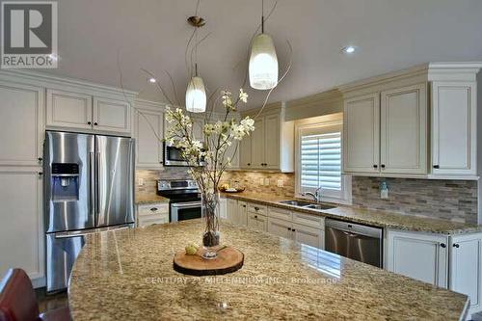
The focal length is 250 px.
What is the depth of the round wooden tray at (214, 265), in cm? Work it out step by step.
Edge pixels: (172, 264), (244, 258)
Real size ≈ 37.0 cm
Size in the image = √((244 - 172)² + (264 - 258)²) = 72 px
Depth = focal length · real size / size in the image = 250 · 37.0 / 72 = 128.5 cm
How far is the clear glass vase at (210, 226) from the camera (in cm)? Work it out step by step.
Edge pixels: (210, 192), (210, 258)
Real size ≈ 36.5 cm
Size in the image = 258 - 192 = 66 px
Depth = focal length · real size / size in the image = 250 · 36.5 / 66 = 138.3 cm
